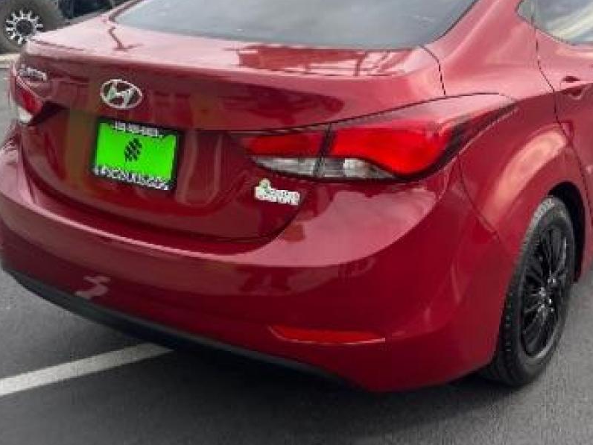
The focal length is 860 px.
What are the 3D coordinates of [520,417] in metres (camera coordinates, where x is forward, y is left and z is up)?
(2.84, -0.74, -0.65)

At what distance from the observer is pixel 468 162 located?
7.83 feet

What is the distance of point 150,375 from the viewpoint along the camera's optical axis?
3216 millimetres

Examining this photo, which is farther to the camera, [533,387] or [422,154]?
[533,387]

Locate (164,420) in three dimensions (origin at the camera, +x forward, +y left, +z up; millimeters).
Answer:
(2935, 428, -644)

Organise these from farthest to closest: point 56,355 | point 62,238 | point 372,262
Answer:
point 56,355 > point 62,238 > point 372,262

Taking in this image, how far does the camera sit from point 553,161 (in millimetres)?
2777

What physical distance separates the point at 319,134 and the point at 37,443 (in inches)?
54.6

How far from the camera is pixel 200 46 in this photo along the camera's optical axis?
2623mm

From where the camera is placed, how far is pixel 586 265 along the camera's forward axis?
327cm

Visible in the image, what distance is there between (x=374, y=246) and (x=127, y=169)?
0.78 meters

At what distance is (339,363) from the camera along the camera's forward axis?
7.81 feet

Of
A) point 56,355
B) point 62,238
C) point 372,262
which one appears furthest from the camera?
point 56,355

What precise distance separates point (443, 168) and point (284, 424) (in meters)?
1.08

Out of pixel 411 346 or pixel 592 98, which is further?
pixel 592 98

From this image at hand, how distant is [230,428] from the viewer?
288 centimetres

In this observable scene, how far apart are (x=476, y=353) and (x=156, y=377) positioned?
122 cm

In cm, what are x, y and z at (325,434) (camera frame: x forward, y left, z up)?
(282, -10, -68)

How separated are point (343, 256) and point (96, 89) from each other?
0.89 meters

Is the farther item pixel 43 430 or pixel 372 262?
pixel 43 430

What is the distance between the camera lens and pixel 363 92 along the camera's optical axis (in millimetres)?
2251

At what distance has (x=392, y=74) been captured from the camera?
7.61ft

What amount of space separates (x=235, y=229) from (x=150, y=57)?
0.58m
